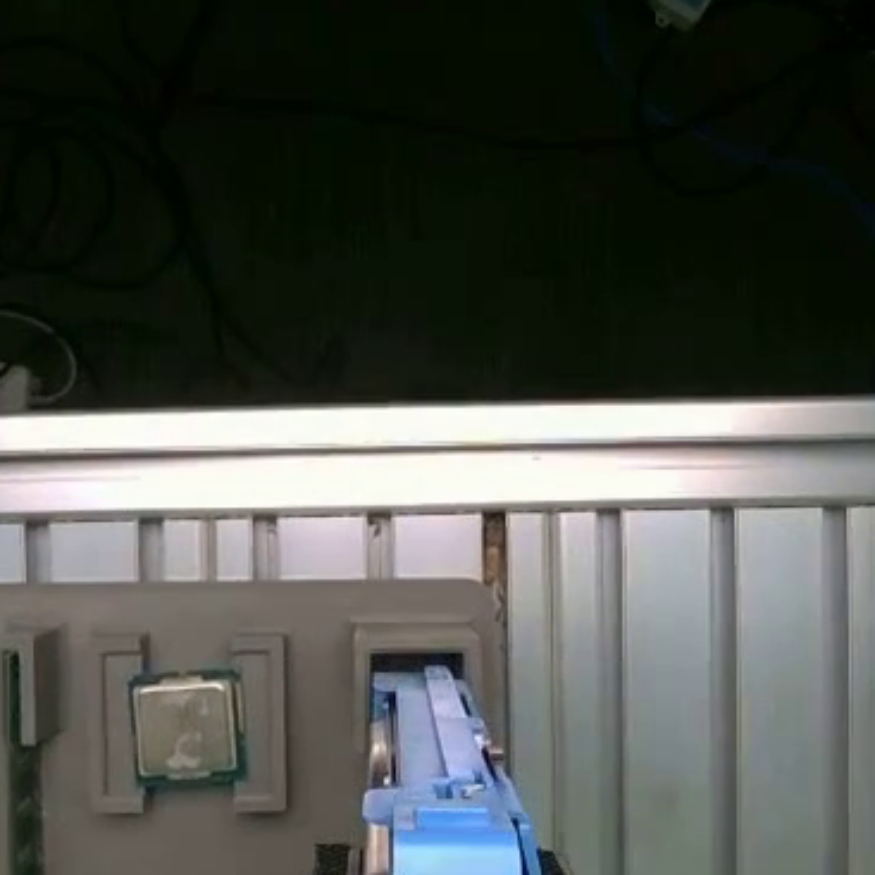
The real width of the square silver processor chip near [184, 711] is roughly 35 mm.
